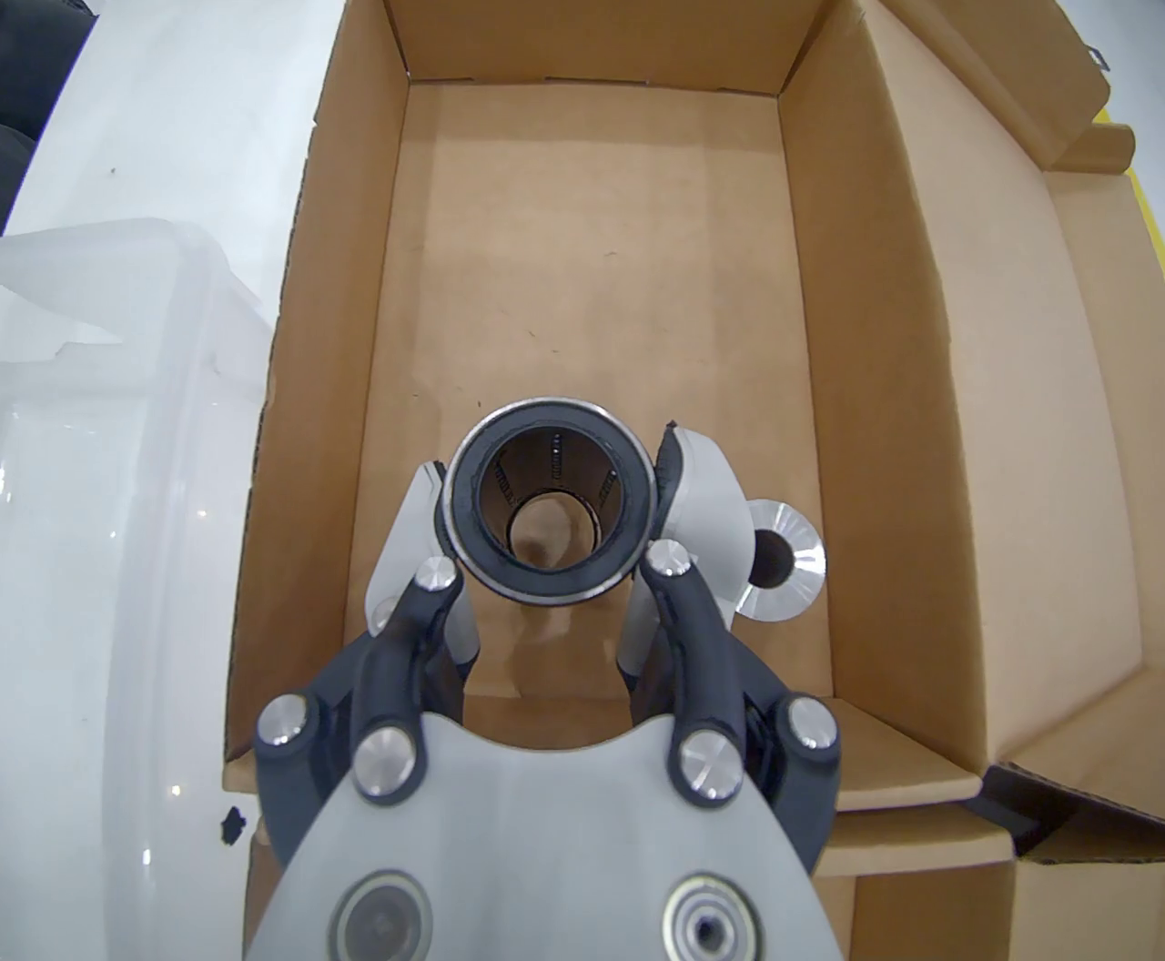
Not the length, the width: how wide is the black bearing (centimetres)?
=> About 5.1 cm.
The black bearing or the silver washer, which one's closer?
=> The black bearing.
What's the spatial distance between the silver washer at pixel (800, 558) and the black bearing at pixel (471, 509) (centimetres)?
=> About 10.3 cm.
